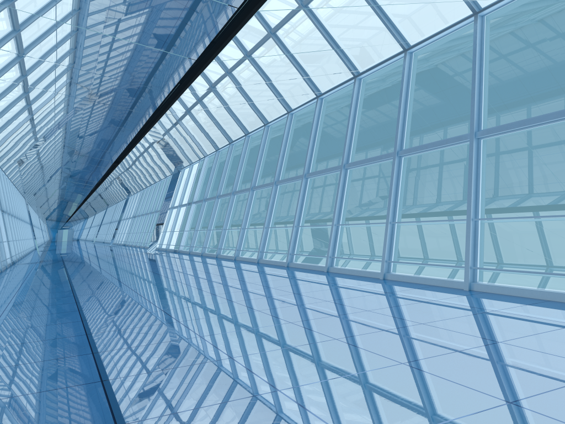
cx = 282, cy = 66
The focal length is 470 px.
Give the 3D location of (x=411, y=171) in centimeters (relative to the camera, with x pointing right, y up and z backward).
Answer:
(1261, -1024, -4553)

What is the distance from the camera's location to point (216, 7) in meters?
5.76

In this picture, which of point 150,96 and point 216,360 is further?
point 150,96

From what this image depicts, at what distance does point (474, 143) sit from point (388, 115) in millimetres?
40373

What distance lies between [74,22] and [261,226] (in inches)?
1112

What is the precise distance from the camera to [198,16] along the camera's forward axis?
19.8 ft

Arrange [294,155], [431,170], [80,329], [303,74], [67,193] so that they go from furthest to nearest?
[431,170]
[294,155]
[67,193]
[303,74]
[80,329]

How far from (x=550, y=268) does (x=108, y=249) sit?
144ft

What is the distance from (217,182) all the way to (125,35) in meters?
31.7

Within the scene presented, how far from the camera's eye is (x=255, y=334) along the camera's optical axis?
15.2ft

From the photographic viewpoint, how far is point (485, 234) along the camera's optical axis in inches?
1863

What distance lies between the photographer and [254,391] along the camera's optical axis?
10.1 ft

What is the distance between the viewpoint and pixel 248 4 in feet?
19.3

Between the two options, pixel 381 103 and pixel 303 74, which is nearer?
pixel 303 74

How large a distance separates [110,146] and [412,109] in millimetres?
39199

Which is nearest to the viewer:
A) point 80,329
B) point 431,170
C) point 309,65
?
point 80,329

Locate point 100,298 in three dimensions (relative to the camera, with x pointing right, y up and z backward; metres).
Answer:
(-3.06, -3.90, -7.84)

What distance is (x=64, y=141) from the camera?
15.1 meters

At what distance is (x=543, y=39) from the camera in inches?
2226

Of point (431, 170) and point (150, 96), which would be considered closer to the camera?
point (150, 96)

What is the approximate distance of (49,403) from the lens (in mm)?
3056

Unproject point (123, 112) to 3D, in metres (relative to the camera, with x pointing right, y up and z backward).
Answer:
(-3.71, -1.07, -10.88)

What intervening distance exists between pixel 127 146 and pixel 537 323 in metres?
13.1
